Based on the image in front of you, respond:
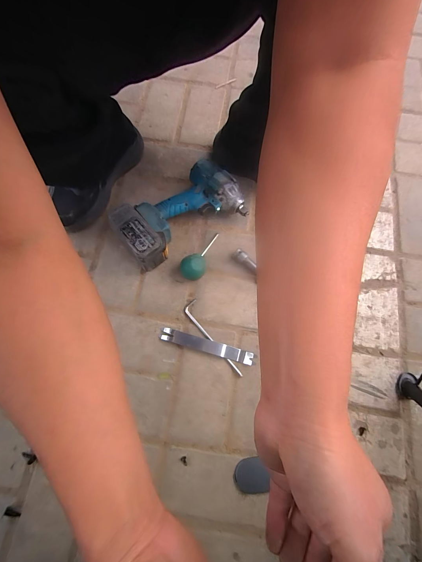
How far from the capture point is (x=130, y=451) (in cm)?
18.1

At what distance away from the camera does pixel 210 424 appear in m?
0.40

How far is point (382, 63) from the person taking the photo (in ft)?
0.50

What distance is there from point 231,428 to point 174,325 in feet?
0.65

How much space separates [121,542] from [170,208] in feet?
1.44

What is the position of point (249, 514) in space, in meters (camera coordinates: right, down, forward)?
(0.058, 0.353, 0.359)

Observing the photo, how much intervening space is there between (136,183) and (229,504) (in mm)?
610

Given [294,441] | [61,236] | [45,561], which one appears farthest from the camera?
[45,561]

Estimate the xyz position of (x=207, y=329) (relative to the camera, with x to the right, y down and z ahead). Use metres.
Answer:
(-0.009, 0.090, 0.440)

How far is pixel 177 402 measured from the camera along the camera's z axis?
0.40 metres

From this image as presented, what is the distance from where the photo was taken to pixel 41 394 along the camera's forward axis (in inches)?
6.11

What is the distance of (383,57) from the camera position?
15.1cm

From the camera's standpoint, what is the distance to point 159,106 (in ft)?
1.92

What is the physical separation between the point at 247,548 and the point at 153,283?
0.44 m

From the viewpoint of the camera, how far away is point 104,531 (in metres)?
0.15

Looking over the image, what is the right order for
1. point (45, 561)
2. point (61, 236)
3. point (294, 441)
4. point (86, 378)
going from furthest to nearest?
point (45, 561), point (61, 236), point (86, 378), point (294, 441)

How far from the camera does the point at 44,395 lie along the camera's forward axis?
0.510 feet

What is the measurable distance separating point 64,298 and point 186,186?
0.41 metres

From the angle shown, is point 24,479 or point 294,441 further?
point 24,479

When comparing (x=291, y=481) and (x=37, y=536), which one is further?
(x=37, y=536)

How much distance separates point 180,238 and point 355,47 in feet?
1.23

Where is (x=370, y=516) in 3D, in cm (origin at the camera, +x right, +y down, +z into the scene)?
(8.4, 12.4, 12.7)

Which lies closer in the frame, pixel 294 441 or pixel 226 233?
pixel 294 441
